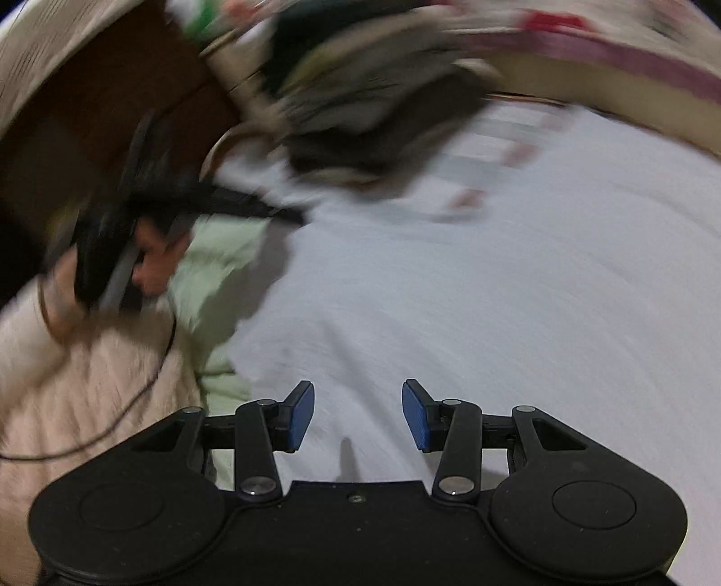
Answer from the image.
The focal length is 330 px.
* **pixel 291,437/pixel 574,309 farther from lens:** pixel 574,309
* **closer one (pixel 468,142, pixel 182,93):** pixel 468,142
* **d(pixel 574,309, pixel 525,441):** 19cm
